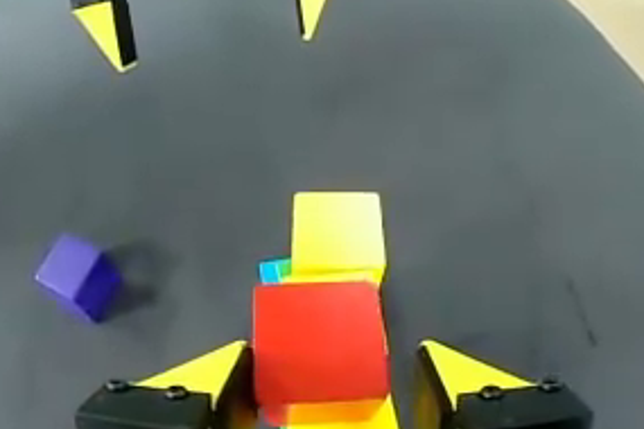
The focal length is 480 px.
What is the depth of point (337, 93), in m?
0.335
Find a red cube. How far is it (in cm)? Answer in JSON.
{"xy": [319, 333], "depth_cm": 10.0}
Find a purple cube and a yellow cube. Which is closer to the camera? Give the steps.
Purple cube: at (82, 281), depth ~ 20.0 cm
Yellow cube: at (340, 238), depth ~ 15.4 cm
Comparison: 15.4 < 20.0
Closer to the camera: yellow cube
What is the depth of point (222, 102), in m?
0.325
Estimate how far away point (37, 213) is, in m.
0.256
